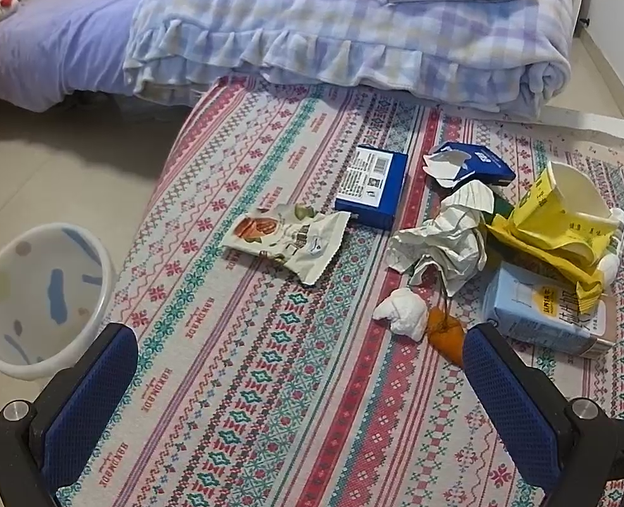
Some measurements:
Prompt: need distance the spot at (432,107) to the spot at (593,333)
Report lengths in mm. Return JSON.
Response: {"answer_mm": 367}

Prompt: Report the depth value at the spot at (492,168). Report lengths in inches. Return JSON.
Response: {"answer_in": 14.0}

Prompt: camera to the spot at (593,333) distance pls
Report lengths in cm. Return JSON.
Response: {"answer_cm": 25.8}

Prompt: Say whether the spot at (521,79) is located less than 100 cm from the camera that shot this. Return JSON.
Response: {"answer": true}

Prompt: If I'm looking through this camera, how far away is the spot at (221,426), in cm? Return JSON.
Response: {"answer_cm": 26.8}

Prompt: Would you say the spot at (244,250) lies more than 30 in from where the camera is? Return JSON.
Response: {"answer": false}

